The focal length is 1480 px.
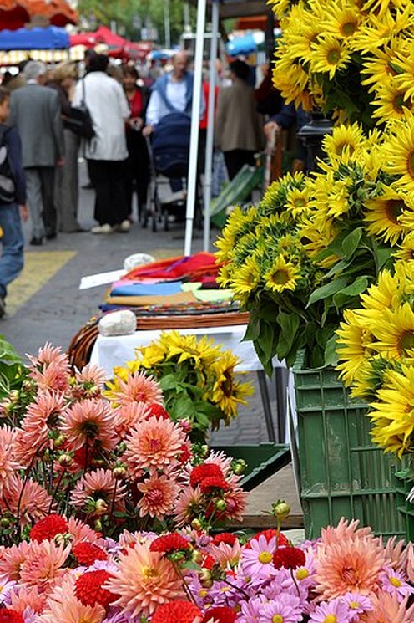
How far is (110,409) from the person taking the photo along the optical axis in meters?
3.13

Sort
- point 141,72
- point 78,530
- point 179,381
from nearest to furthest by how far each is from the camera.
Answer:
1. point 78,530
2. point 179,381
3. point 141,72

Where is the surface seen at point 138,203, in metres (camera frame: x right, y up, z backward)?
(-0.87, 1.36, -18.63)

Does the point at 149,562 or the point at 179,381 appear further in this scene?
the point at 179,381

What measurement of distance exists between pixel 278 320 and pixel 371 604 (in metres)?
1.10

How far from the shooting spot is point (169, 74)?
17689mm

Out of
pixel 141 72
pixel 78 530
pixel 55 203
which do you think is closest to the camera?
pixel 78 530

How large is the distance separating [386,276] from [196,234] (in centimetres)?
1387

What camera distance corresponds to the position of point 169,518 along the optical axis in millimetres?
3072

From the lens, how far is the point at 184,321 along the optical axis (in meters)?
5.05

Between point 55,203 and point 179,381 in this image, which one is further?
point 55,203

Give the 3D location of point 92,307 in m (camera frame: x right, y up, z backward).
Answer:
(-0.92, 0.03, -11.84)

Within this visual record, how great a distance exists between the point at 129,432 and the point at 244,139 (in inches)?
525

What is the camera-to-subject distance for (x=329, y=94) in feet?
11.2

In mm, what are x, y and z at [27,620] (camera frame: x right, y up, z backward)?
(-305, -522, -2502)

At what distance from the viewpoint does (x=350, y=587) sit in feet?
7.71

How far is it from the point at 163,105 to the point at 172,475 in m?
14.4

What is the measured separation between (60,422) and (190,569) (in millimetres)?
816

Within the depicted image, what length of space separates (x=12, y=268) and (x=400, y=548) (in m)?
9.94

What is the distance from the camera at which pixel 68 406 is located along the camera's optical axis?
10.3ft

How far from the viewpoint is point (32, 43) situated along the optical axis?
1018 inches

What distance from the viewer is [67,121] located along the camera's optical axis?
16.8m

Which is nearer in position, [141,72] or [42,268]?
[42,268]
